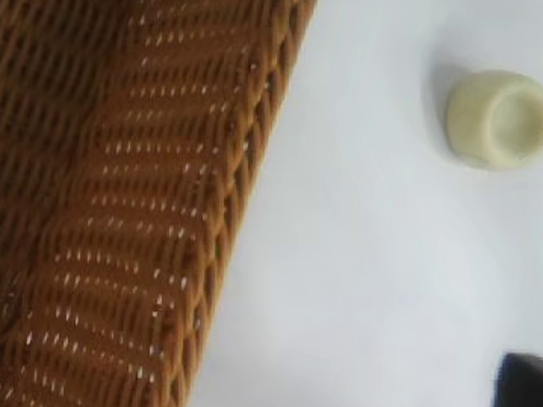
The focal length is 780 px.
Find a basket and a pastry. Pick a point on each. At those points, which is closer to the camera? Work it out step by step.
Basket: pixel (224, 209), depth ≈ 25.2 cm
Pastry: pixel (499, 118), depth ≈ 44.9 cm
Compare the depths: 25.2 < 44.9
Answer: basket
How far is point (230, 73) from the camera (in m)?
0.271
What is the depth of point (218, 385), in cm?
37.2
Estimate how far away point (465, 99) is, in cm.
44.9
